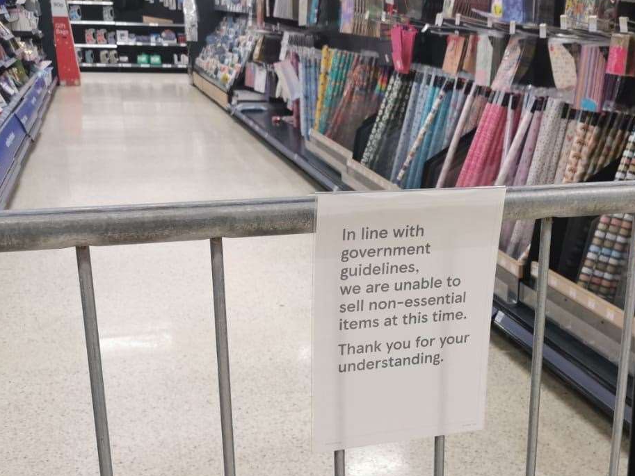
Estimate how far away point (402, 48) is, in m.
5.035
